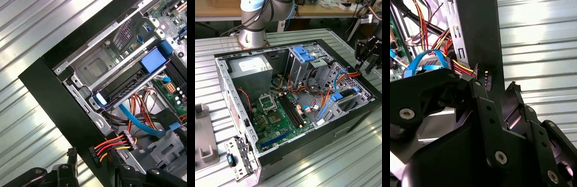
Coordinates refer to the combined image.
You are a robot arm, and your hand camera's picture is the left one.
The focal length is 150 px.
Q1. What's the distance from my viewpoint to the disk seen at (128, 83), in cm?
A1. 20.7

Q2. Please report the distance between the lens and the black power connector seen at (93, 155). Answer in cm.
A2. 16.6

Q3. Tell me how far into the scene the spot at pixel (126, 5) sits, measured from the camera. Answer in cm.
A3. 18.8

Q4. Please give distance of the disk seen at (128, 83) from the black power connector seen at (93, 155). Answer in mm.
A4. 101

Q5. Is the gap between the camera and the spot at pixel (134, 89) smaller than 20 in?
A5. Yes.

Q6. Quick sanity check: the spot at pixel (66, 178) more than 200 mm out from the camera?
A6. No.

